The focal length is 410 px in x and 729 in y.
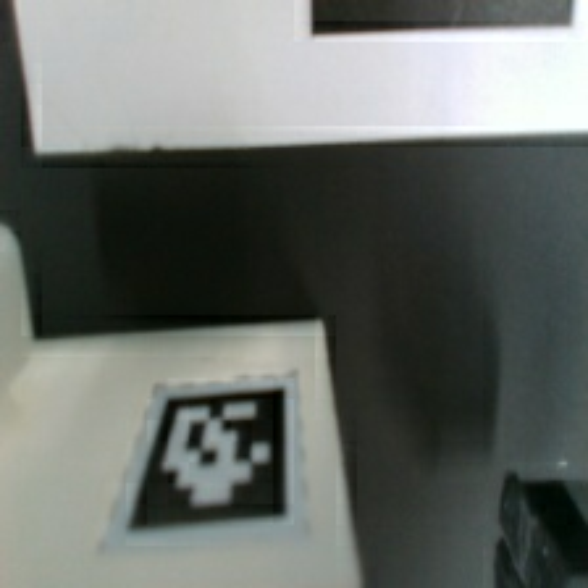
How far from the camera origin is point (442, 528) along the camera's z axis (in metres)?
0.096

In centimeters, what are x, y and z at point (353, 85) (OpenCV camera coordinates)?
(1.0, -2.2, 7.8)

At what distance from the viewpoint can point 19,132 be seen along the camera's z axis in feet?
0.256

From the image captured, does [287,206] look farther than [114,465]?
Yes

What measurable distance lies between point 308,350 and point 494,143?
4.3cm

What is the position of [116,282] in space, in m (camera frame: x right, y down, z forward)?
(-0.037, -0.001, 0.084)

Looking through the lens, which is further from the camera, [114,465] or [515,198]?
[515,198]

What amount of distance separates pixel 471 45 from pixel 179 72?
0.054m

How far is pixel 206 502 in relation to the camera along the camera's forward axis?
5.4 cm

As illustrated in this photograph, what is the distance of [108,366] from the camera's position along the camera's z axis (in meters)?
0.079

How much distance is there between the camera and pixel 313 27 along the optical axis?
0.076m

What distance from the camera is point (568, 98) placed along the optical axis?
0.079 m

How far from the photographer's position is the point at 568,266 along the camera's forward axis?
86mm

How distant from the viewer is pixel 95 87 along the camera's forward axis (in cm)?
7.7

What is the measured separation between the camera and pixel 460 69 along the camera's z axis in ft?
0.255

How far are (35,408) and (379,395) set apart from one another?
6.5 cm

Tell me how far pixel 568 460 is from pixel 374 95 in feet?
0.214

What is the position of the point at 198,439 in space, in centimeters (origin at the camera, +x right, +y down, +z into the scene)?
(-1.5, 1.3, 6.3)

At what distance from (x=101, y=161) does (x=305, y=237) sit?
4.0 centimetres
